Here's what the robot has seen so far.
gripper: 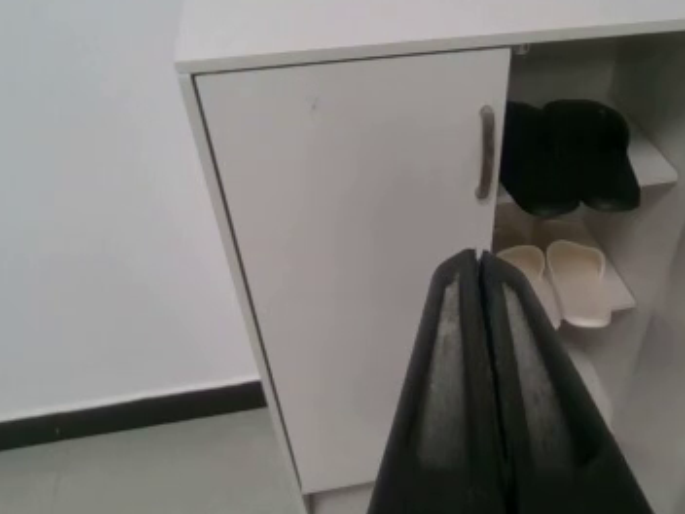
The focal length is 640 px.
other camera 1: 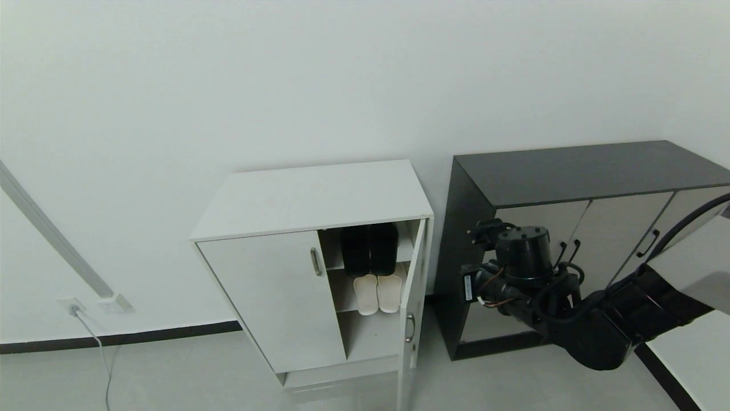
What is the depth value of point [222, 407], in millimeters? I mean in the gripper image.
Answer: Roughly 1324 mm.
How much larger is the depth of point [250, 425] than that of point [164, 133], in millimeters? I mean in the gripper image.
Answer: By about 381 mm.
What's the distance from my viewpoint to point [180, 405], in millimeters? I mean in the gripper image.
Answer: The camera is 1302 mm from point [180, 405].
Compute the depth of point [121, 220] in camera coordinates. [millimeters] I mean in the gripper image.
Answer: It's about 1017 mm away.
